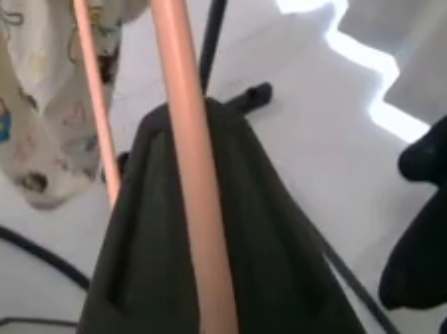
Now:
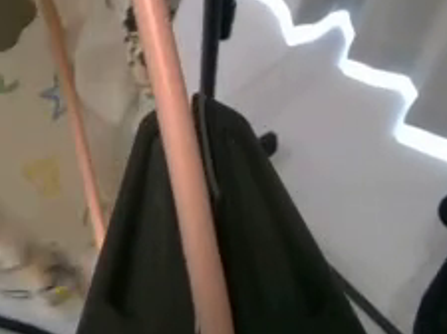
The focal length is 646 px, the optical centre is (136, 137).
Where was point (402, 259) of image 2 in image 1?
[373, 218]
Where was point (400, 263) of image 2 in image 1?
[374, 226]
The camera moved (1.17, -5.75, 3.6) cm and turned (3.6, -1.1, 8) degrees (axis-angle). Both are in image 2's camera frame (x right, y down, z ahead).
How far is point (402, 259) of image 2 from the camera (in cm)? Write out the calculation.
Same point in image 1: (373, 218)
Lens distortion: small
Without the rotation = (373, 218) rotated by (-3.6, 1.1, -8) degrees = (401, 225)
Shift in y = 225 - 259 = -34 px
Pixels from centre = 225 - 137 = 88 px
Depth = (focal length * move down - pixels from centre * move ahead) / shift = (646 * (-5.75) - 88 * 3.6) / (-34) = (-3714.5 - 316.8) / (-34) = -4031.3 / (-34) = 118.6 cm
